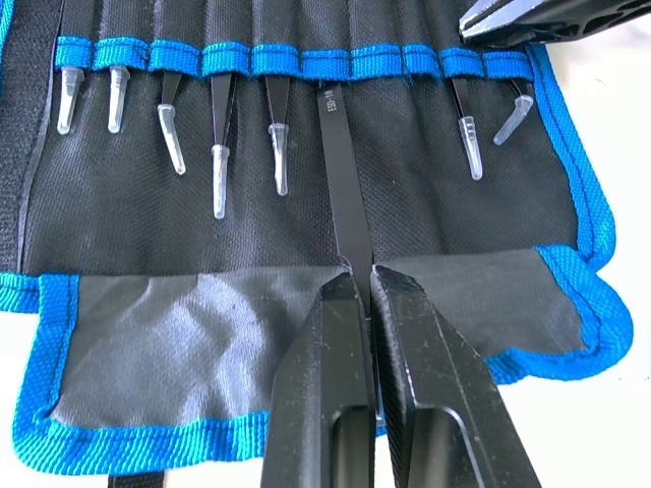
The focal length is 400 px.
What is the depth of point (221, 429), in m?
0.10
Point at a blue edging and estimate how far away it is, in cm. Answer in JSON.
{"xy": [380, 60], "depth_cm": 15.0}
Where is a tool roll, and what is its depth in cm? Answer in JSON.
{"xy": [173, 309], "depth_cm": 11.7}
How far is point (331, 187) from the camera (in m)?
0.13
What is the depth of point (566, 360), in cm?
10.8
